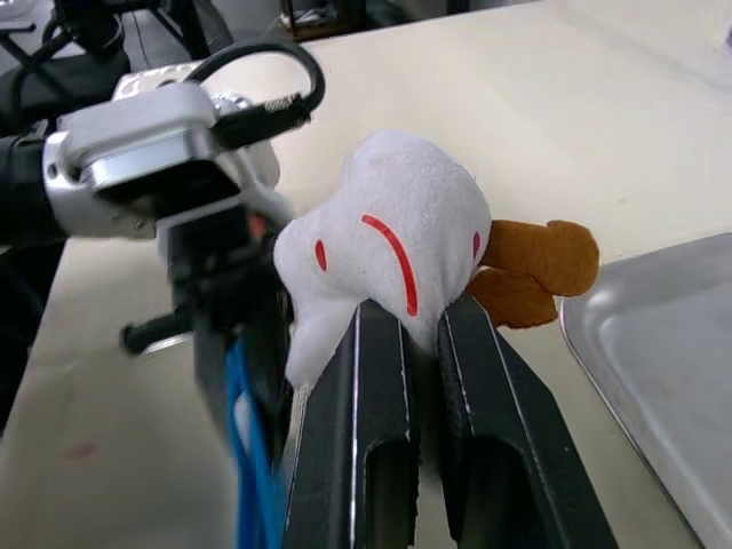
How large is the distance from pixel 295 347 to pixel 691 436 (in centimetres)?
19.3

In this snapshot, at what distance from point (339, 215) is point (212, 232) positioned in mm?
104

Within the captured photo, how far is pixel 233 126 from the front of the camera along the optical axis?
172mm

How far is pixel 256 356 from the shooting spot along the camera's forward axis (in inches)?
6.63

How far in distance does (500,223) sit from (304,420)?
7.5 cm

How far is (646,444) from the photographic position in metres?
0.20

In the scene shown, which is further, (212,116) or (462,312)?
(212,116)

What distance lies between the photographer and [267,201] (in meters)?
0.21

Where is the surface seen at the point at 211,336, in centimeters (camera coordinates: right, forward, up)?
(-5.9, 17.5, -2.5)

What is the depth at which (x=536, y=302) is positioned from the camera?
0.384 ft

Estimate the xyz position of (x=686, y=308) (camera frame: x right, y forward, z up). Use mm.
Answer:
(179, 246, -20)

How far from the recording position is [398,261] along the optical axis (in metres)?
0.08

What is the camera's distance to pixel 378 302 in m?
0.09

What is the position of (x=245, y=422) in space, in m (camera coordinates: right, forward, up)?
(-0.040, 0.153, -0.051)

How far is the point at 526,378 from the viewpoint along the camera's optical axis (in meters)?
0.07

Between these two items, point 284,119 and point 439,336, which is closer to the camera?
point 439,336

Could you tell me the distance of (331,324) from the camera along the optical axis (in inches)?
4.17

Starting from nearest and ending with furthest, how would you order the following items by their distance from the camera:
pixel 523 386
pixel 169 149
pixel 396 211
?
pixel 523 386 → pixel 396 211 → pixel 169 149

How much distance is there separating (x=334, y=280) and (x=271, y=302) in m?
0.09

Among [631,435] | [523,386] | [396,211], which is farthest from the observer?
[631,435]

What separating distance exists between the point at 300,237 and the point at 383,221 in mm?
35

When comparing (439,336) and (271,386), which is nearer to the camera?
(439,336)

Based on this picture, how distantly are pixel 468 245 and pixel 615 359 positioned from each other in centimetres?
18.5
